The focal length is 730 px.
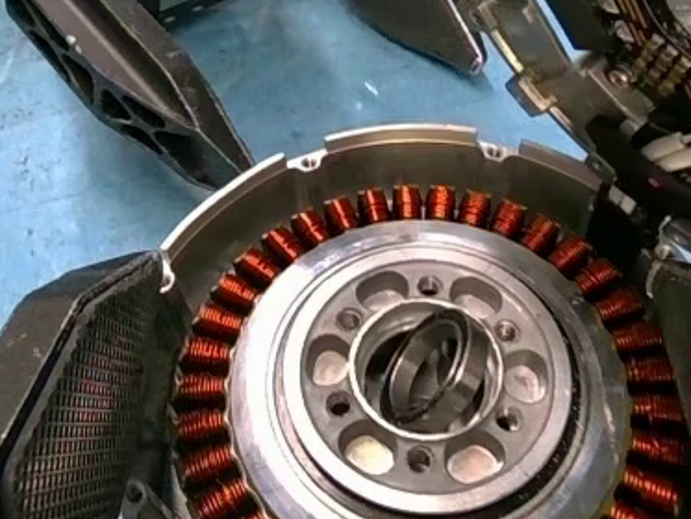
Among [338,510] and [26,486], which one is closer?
[26,486]

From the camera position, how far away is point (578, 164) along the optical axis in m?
0.12

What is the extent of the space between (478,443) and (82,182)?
11.2 centimetres

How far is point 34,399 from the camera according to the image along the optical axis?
0.218 feet

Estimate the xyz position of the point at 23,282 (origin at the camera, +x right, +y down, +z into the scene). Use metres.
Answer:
(-0.069, 0.005, 0.155)

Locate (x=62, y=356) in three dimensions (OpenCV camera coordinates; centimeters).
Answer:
(-2.8, 1.0, 7.2)

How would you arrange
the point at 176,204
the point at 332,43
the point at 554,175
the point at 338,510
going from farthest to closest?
the point at 332,43
the point at 176,204
the point at 554,175
the point at 338,510

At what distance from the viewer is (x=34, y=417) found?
0.213 ft

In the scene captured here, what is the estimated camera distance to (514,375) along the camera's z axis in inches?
4.21

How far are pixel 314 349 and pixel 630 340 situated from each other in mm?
46

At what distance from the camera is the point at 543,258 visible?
0.392 feet

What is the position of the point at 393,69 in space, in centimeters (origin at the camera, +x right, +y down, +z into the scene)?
(1.2, -4.9, 18.6)

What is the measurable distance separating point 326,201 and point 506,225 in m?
0.03

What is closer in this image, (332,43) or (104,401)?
(104,401)

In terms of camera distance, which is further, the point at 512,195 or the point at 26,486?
the point at 512,195

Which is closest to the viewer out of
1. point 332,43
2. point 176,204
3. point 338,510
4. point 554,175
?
point 338,510

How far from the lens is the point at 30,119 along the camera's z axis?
183mm

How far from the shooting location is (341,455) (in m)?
0.10

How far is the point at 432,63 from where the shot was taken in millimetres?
187

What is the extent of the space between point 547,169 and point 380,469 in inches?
2.22

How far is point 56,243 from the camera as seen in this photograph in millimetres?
160

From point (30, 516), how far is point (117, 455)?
2.1 cm

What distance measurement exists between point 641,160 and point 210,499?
7.7 cm
